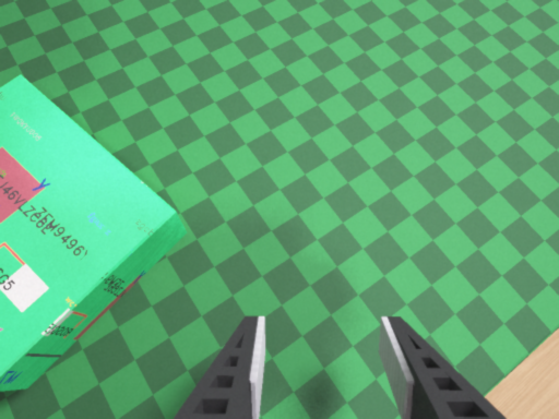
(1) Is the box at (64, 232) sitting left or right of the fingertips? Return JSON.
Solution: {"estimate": "left"}
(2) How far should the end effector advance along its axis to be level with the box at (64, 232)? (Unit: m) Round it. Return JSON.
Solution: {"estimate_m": 0.02}
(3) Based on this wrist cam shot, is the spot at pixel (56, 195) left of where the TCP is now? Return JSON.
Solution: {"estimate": true}
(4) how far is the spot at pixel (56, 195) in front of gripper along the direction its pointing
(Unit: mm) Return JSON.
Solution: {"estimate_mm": 27}
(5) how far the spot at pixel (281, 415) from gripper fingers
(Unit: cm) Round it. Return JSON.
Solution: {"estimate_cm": 4}
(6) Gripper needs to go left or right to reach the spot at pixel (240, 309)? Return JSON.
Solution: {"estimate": "left"}
